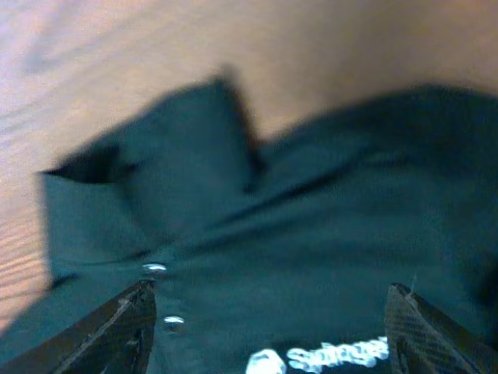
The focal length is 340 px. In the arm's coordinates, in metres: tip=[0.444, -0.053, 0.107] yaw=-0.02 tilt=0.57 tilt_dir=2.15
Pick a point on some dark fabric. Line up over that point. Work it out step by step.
Dark fabric: pixel (432, 188)
Going straight down, the gripper lands at: (336, 250)
Gap right in the picture ~ 0.052 m
Gap up in the picture ~ 0.036 m
Picture right, in the arm's axes = (cos(yaw), sin(yaw)) = (cos(-0.02), sin(-0.02)) = (1.000, -0.020)
Picture up, in the arm's axes = (-sin(yaw), cos(yaw)) = (0.020, 1.000)
Move = gap right * picture right + gap up * picture up = 0.052 * (1.000, -0.020) + 0.036 * (0.020, 1.000) = (0.053, 0.035) m
Goal = tip + move = (0.444, -0.053) + (0.053, 0.035) = (0.497, -0.018) m
Distance to move = sqrt(0.053**2 + 0.035**2) = 0.064 m
Lined up to begin with (within 0.02 m)? 0.064 >= 0.02, so no
